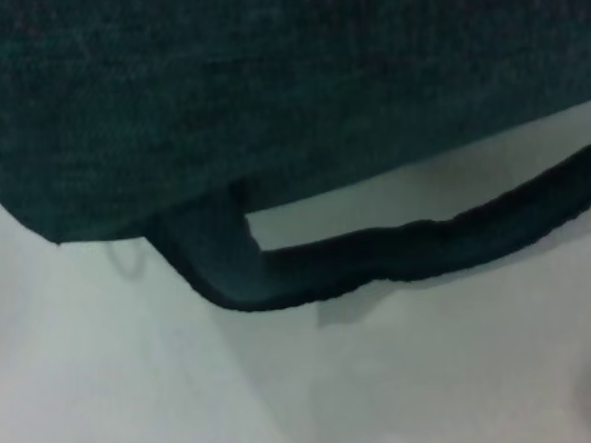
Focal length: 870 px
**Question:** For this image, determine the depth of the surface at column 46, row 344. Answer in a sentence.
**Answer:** It's 0.271 metres away.

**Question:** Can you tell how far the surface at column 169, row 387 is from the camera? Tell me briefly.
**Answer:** Approximately 0.262 metres.

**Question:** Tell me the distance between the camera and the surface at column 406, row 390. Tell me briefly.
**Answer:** About 0.246 metres.

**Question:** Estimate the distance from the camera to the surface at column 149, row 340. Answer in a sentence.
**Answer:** That's 0.265 metres.

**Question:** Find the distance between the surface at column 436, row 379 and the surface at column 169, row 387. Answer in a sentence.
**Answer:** I'd say 0.080 metres.

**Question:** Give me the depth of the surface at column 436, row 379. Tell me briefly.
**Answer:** Looks like 0.245 metres.

